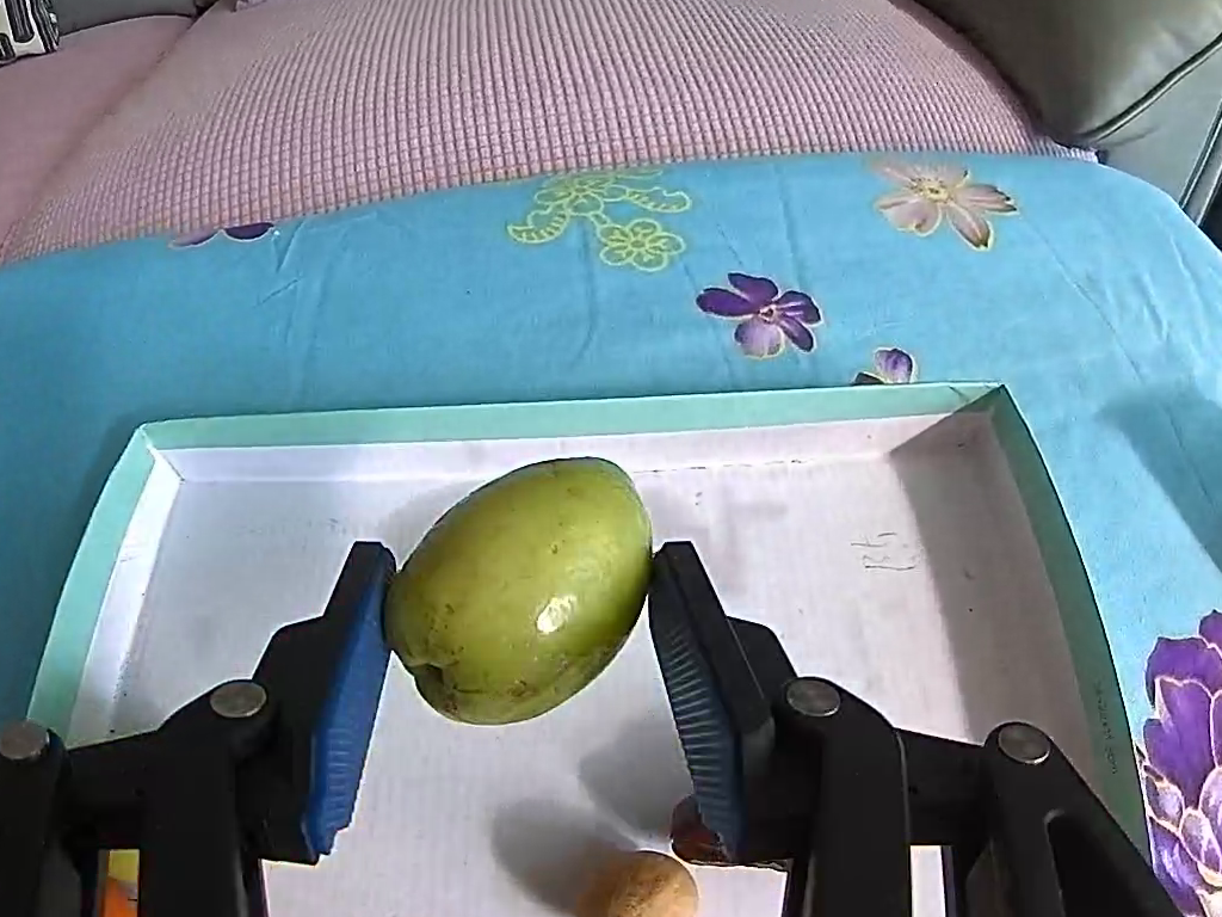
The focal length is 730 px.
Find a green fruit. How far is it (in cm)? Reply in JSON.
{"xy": [516, 599], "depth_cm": 10.6}
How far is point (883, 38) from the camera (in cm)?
43.0
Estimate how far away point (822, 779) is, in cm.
6.1
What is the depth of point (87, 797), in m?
0.06
